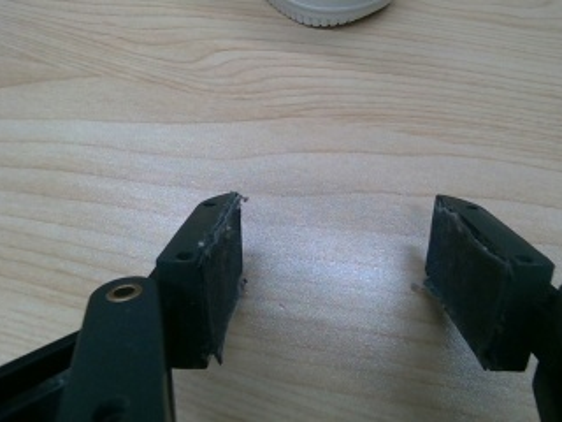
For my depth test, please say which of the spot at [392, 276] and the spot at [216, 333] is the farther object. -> The spot at [392, 276] is farther.
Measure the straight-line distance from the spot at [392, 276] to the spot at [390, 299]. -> About 7 millimeters, straight-line.
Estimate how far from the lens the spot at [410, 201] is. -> It's roughly 118 millimeters from the lens.
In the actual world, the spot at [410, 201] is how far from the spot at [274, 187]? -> approx 43 millimeters
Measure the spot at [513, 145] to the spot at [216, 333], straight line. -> ~116 millimeters
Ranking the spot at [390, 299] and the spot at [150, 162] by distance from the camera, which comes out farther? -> The spot at [150, 162] is the more distant one.
